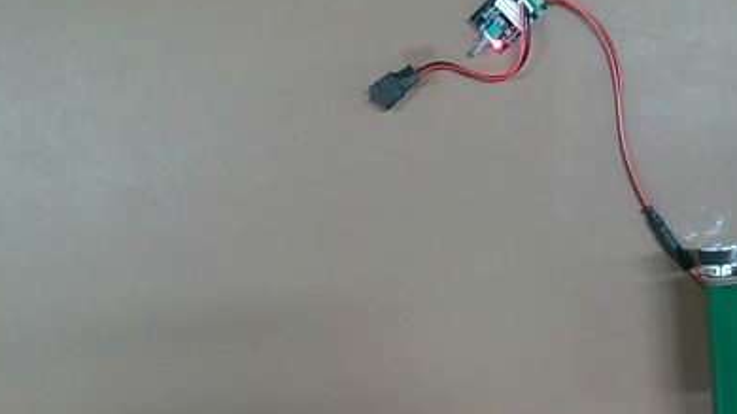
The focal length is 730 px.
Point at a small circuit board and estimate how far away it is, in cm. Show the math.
Position in the image: (499, 21)
Edge pixels: (484, 2), (519, 37)
Span in the image = sqrt((519 - 484)^2 + (37 - 2)^2) = 49 px
Physical span: about 3.6 cm
Distance = focal length * physical span / span in the image = 730 * 3.6 / 49 = 53.6 cm
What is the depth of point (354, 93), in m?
0.562
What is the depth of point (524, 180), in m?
0.570
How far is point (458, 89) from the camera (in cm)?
56.0
